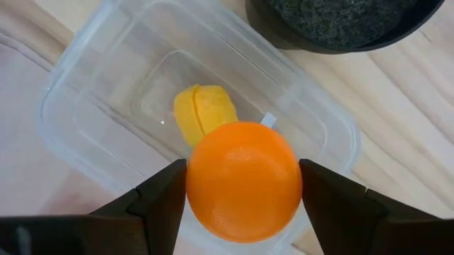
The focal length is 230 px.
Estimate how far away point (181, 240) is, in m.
0.23
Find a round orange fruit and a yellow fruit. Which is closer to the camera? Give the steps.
Round orange fruit: at (242, 180), depth ~ 8.8 cm
Yellow fruit: at (204, 112), depth ~ 16.9 cm
Depths: 8.8 < 16.9
Closer to the camera: round orange fruit
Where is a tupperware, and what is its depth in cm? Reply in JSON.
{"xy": [72, 106], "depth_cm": 20.5}
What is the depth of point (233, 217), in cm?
8.8
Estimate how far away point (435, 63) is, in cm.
23.8
